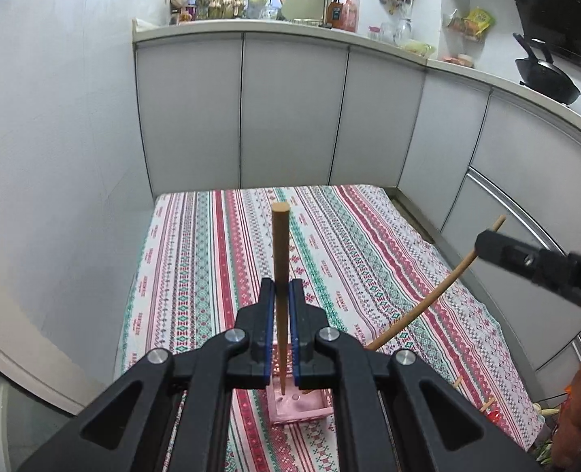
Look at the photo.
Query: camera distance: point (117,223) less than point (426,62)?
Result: Yes.
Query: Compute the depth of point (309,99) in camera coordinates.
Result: Depth: 83.8cm.
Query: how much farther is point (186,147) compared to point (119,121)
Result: 32.7cm farther.
